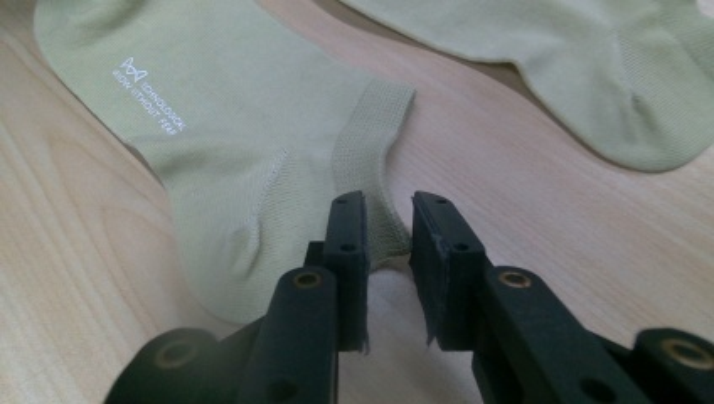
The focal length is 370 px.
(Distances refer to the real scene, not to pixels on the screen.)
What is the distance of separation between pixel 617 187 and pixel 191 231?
14.4cm

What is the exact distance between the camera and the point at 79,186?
12.8 centimetres

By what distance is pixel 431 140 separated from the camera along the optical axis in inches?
5.20

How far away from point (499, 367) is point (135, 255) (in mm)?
112

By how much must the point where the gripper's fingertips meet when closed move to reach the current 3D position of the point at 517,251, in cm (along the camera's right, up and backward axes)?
(4.2, -0.9, -0.3)

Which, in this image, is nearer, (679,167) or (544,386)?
(544,386)

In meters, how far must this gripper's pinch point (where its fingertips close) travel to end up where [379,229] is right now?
0.014

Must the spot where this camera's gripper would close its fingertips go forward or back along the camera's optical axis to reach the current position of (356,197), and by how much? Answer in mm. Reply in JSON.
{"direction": "back", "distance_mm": 19}

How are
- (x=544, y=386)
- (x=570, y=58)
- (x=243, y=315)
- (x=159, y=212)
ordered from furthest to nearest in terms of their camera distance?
(x=570, y=58) > (x=159, y=212) > (x=243, y=315) > (x=544, y=386)

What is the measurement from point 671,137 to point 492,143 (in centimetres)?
6.4

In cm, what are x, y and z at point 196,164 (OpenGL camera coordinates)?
(-5.2, 1.2, -11.9)

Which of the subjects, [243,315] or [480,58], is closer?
[243,315]

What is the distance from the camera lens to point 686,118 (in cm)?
13.3

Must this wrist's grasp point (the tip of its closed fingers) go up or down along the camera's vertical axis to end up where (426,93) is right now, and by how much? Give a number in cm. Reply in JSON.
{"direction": "up", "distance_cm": 4.8}

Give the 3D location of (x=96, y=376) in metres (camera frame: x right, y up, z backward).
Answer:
(-0.075, -0.050, -0.105)

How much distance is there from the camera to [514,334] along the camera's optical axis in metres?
0.056

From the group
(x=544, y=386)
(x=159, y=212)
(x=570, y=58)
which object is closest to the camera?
(x=544, y=386)

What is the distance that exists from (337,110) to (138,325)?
97mm

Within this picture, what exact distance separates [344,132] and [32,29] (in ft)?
0.483

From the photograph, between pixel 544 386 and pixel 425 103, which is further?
pixel 425 103

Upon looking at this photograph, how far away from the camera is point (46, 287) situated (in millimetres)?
115

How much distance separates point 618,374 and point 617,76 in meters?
0.136

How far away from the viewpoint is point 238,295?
0.096 m

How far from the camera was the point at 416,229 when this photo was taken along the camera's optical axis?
9.1 centimetres

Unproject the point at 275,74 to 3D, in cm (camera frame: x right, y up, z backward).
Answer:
(-3.2, 5.1, -14.6)

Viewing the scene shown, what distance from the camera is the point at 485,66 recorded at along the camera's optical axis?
14.5 centimetres

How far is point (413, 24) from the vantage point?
0.504 ft
